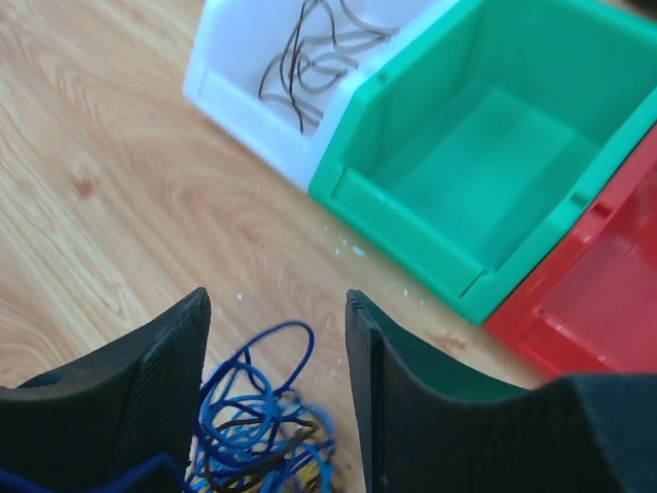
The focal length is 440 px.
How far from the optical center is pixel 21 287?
271 millimetres

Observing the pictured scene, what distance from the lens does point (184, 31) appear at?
0.369 metres

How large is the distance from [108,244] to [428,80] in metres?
0.229

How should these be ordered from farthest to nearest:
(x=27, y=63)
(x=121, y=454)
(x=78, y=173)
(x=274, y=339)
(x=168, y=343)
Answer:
(x=27, y=63)
(x=78, y=173)
(x=274, y=339)
(x=168, y=343)
(x=121, y=454)

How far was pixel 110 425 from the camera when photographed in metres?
0.064

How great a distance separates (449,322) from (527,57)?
0.182 m

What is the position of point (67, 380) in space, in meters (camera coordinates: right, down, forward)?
(-0.044, 0.022, 0.071)

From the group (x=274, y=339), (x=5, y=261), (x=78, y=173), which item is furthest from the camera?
(x=78, y=173)

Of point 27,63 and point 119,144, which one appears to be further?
point 27,63

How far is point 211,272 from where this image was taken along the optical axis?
274 mm

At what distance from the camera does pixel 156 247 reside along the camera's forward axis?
282 millimetres

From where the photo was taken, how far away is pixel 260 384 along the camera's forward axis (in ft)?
0.804

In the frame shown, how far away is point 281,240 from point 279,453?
0.409 ft

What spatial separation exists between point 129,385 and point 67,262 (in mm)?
248

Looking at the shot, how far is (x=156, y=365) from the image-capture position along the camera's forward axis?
0.086m

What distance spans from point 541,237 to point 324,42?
23.7cm

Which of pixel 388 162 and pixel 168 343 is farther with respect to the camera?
pixel 388 162

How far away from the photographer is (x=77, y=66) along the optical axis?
35.4 cm

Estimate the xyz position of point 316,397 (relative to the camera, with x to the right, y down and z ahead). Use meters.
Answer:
(-0.007, 0.083, 0.243)

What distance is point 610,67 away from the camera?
0.874ft

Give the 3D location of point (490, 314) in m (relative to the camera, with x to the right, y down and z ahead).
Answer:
(0.080, 0.034, 0.226)

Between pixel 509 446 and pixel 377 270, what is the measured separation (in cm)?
23.1

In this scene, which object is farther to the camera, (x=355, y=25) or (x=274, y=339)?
(x=355, y=25)
